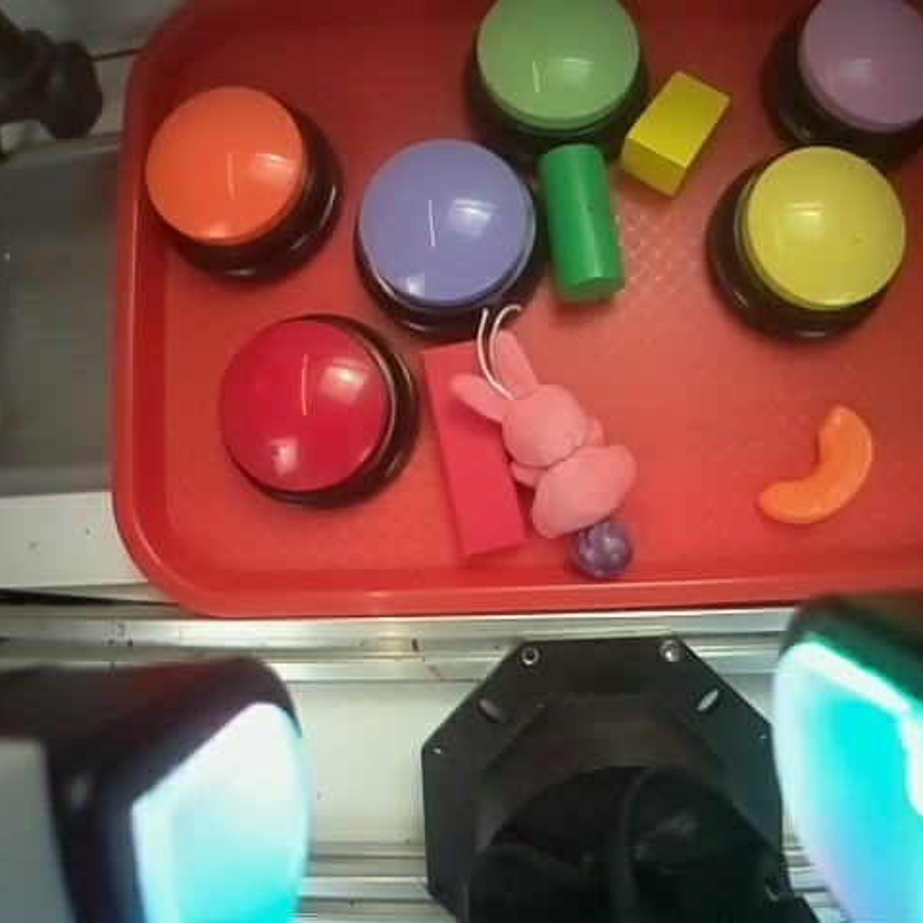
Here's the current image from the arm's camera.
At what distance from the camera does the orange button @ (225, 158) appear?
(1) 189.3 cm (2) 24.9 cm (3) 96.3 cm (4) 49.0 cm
(2)
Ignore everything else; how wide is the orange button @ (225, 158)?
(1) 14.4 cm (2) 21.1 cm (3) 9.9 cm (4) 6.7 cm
(4)
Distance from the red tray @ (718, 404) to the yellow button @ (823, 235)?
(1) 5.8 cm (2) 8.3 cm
(2)
